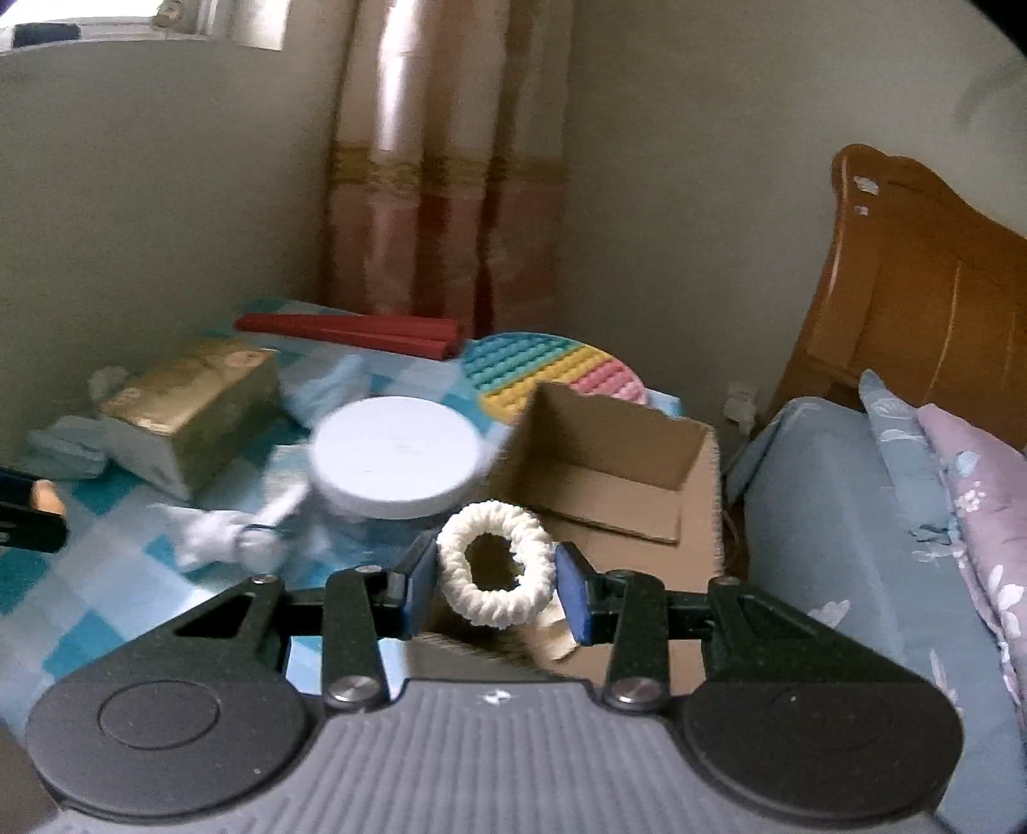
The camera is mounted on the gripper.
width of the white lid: 9.2 cm
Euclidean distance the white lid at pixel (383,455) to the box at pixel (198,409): 14.5 cm
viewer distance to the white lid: 25.4 cm
